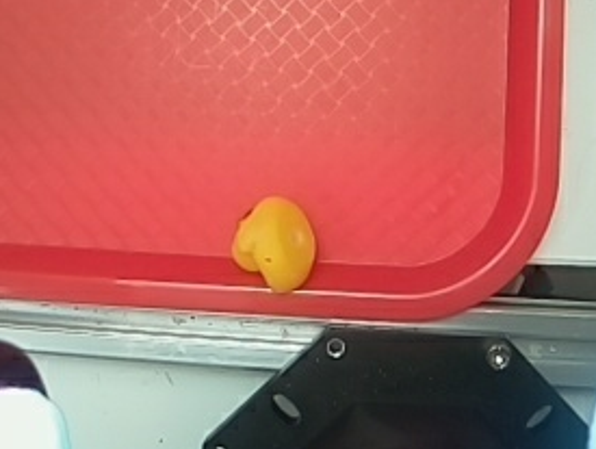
Query: How far does the tray located at (193, 53) lie from the point of view of this shot?
Result: Approximately 29cm.
